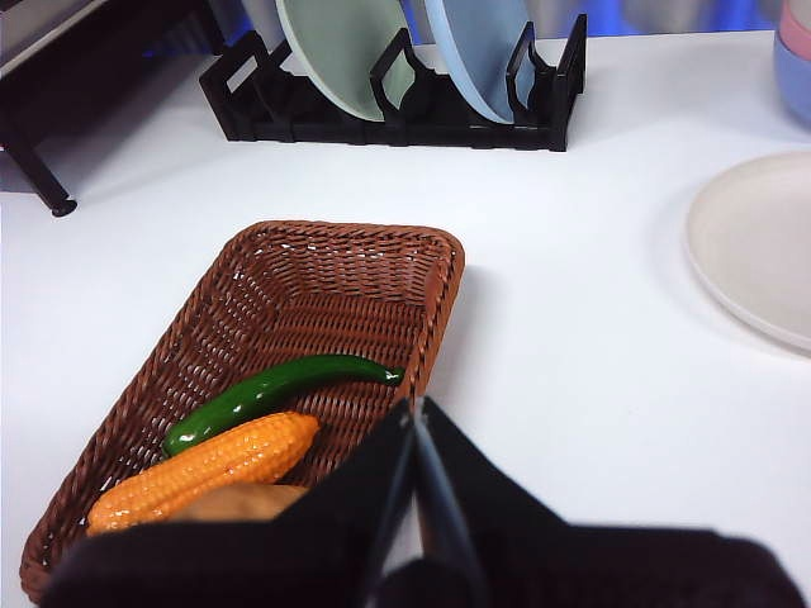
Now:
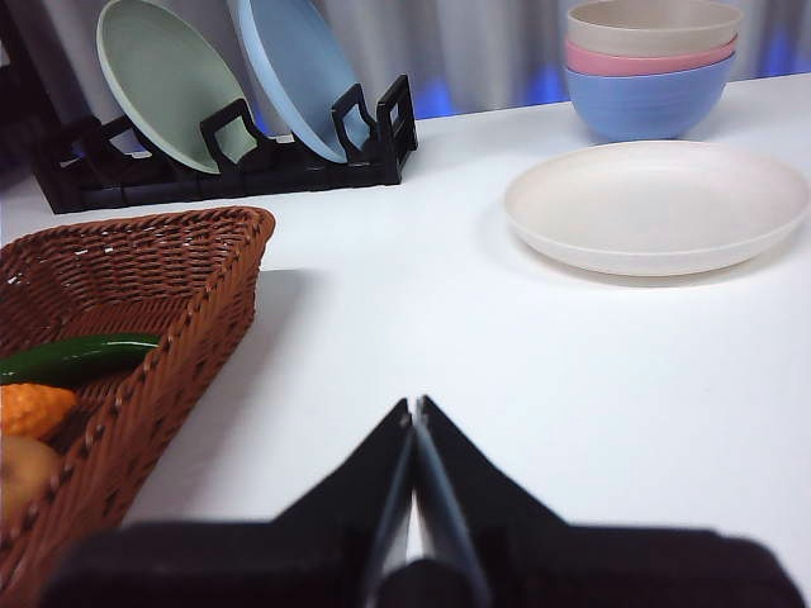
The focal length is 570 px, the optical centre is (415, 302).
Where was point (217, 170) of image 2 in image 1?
[381, 118]
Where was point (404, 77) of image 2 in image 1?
[583, 19]
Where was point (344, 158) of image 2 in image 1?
[510, 121]
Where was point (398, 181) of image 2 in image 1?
[564, 147]
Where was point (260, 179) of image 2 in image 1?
[422, 128]
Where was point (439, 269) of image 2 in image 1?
[608, 291]
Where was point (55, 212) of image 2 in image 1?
[228, 137]
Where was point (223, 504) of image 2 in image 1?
hidden
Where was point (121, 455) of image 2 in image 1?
hidden
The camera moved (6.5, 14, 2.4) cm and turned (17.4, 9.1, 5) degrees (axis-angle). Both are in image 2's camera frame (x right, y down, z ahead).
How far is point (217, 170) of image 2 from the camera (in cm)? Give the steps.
Match in image 1: (381, 118)
Lens distortion: small
Without the rotation = (381, 118) rotated by (-17.4, -9.1, -5) degrees = (284, 303)
Parallax in y = 303 − 170 = 133 px
Pixels from centre = 303 − 302 = 1 px
Depth = (focal length × move down − pixels from centre × move ahead) / parallax = (570 × 14 − 1 × 2.4) / 133 = (7980 − 2.4) / 133 = 7977.6 / 133 = 60.0 cm
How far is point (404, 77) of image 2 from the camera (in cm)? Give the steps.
Match in image 1: (583, 19)
Lens distortion: small
Without the rotation = (583, 19) rotated by (-17.4, -9.1, -5) degrees = (462, 209)
Parallax in y = 209 − 77 = 132 px
Pixels from centre = 209 − 302 = -93 px
Depth = (focal length × move down − pixels from centre × move ahead) / parallax = (570 × 14 − (-93) × 2.4) / 132 = (7980 − (-223.2)) / 132 = 8203.2 / 132 = 62.1 cm
